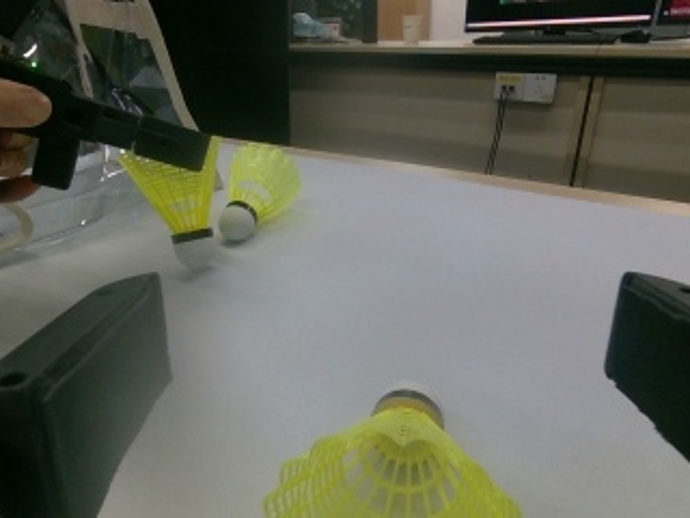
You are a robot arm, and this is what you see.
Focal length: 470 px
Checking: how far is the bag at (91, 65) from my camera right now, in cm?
36.8 centimeters
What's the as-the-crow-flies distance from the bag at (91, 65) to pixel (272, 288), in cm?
24.4 centimeters
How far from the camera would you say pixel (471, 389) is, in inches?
8.2 inches
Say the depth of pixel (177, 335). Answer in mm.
249 millimeters
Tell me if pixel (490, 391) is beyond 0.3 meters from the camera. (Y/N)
N
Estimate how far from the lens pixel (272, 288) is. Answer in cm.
29.1 centimeters
